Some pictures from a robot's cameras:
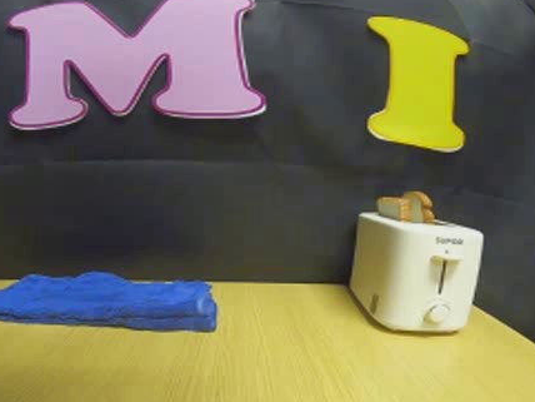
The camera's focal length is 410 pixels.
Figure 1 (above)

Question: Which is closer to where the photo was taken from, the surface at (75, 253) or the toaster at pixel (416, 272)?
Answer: toaster at pixel (416, 272)

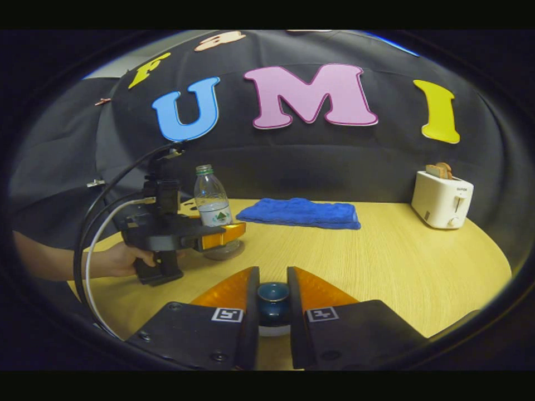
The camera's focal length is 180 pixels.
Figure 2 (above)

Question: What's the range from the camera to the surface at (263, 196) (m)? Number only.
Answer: 0.707

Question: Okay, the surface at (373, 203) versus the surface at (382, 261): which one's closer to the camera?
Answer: surface at (382, 261)

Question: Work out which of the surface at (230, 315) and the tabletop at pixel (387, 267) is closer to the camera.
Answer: surface at (230, 315)

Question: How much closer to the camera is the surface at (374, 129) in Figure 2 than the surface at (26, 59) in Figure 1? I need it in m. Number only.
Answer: 0.114

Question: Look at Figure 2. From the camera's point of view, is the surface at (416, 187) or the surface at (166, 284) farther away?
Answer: surface at (416, 187)

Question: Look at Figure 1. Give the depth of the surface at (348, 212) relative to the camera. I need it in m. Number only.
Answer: 0.646

